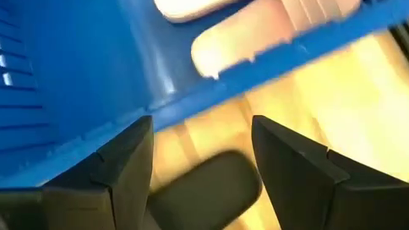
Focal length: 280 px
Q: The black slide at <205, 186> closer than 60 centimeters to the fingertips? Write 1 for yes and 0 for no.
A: 1
